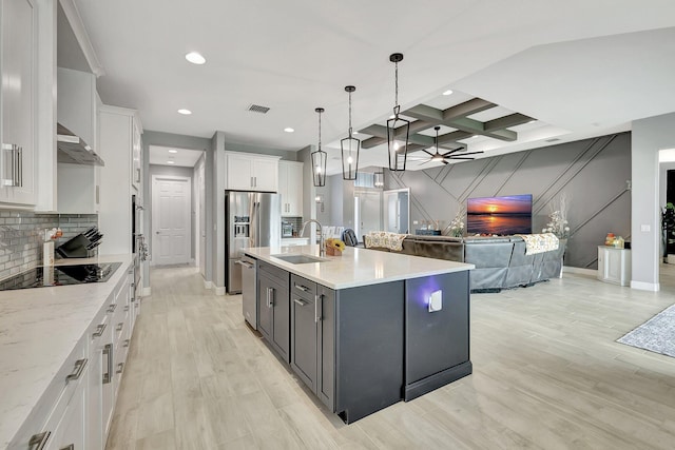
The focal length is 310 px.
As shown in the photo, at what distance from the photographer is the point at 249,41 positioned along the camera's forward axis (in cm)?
249

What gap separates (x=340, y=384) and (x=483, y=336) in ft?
6.67

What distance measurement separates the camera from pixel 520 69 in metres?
3.29

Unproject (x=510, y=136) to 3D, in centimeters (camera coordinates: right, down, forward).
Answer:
(368, -188, 648)

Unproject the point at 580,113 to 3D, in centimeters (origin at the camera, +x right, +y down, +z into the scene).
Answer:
(369, -169, 463)

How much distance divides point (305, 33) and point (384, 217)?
31.5ft

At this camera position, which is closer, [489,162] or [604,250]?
[604,250]

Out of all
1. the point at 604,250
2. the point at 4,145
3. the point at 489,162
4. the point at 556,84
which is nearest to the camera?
the point at 4,145

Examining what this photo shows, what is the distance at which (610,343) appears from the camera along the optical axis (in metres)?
2.97

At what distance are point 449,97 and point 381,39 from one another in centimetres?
252

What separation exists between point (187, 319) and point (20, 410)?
11.3ft

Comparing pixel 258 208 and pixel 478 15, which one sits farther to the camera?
pixel 258 208

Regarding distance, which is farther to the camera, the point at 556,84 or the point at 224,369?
the point at 556,84

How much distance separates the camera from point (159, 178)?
7902mm

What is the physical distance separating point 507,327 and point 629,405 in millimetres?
1415

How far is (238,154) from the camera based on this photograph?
5375 mm

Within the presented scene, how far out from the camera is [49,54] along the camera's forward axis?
5.38 ft

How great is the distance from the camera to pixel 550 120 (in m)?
4.97

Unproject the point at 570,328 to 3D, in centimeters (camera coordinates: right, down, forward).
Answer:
(257, 114, 338)

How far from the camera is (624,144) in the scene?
19.3 ft

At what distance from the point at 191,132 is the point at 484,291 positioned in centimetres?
551

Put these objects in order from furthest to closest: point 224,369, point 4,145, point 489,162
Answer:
point 489,162
point 224,369
point 4,145

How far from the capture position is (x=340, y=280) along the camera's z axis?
1.83m
